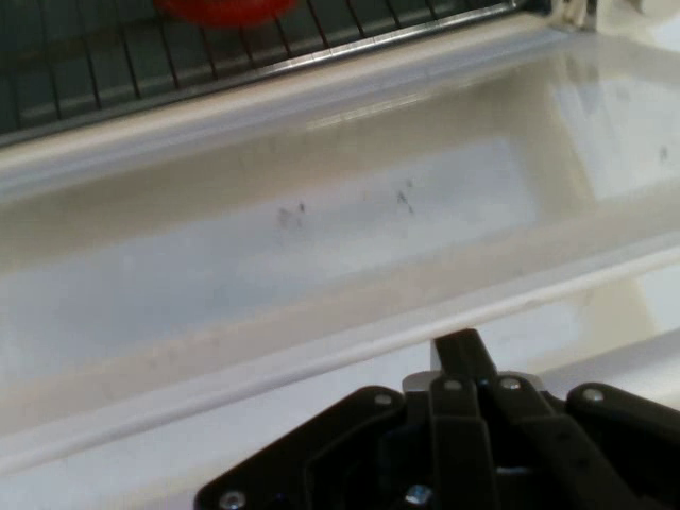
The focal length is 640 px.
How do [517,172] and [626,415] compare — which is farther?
[517,172]

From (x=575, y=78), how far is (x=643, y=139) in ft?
0.203

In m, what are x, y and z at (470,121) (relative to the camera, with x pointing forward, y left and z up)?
(0.432, -0.087, 0.089)

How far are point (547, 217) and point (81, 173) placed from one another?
27.5 centimetres

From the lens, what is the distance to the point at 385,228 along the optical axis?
0.400m

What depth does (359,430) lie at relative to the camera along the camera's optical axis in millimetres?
121

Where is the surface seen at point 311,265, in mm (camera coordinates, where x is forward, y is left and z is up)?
(391, 18, -7)

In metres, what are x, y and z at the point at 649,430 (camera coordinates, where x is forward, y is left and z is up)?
(0.121, -0.058, -0.033)

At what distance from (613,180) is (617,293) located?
7.7cm

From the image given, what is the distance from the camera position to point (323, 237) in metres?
0.399

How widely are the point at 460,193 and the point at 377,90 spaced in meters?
0.087

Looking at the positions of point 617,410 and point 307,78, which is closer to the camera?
point 617,410

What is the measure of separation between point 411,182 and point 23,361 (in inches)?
10.08

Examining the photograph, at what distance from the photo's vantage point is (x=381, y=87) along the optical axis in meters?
0.369

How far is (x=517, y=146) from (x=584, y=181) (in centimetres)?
4.8

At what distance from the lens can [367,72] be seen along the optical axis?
0.356m

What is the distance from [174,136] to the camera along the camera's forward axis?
353 mm

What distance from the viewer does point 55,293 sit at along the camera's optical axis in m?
0.388

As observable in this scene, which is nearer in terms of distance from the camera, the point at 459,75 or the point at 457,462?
the point at 457,462

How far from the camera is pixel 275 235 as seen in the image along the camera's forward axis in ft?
1.318

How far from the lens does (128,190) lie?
0.416 metres
